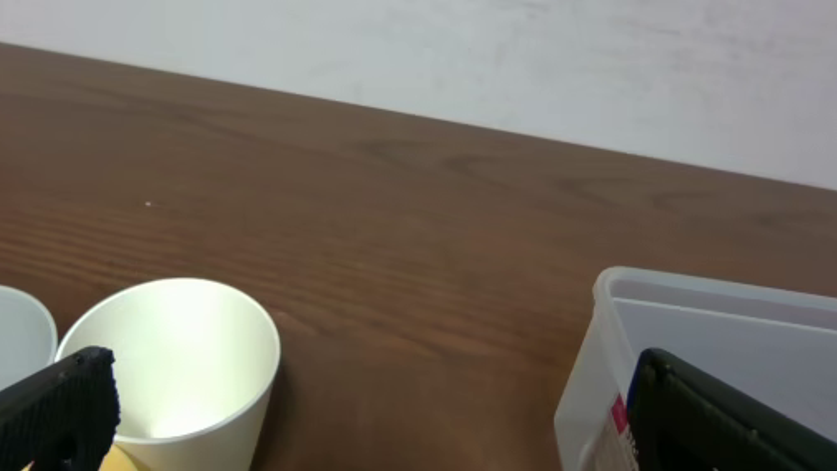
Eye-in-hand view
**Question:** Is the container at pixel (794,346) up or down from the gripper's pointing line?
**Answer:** down

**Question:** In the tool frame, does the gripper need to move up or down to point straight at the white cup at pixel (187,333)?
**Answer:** down

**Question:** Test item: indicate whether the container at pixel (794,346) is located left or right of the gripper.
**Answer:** right

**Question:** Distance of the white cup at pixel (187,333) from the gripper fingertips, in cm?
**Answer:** 16.5

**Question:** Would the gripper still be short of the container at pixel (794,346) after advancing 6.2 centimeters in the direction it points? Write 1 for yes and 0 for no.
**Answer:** 1

